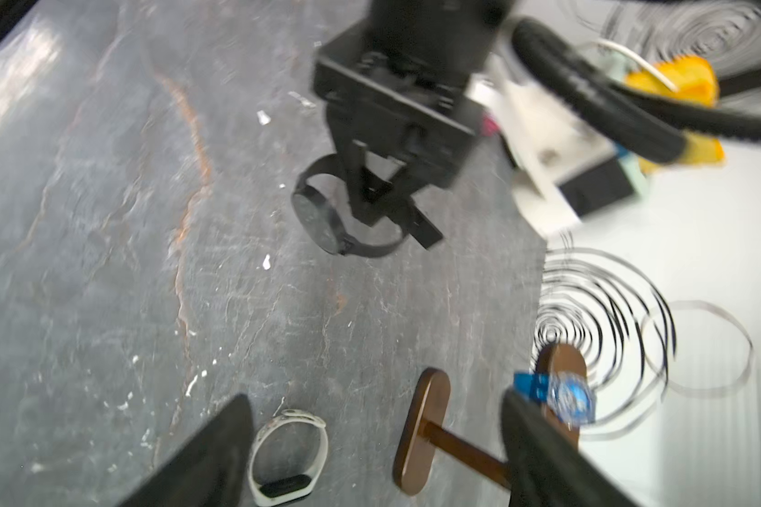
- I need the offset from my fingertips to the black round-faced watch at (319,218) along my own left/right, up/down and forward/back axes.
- Left 3.5 cm / up 1.7 cm / forward 9.6 cm.
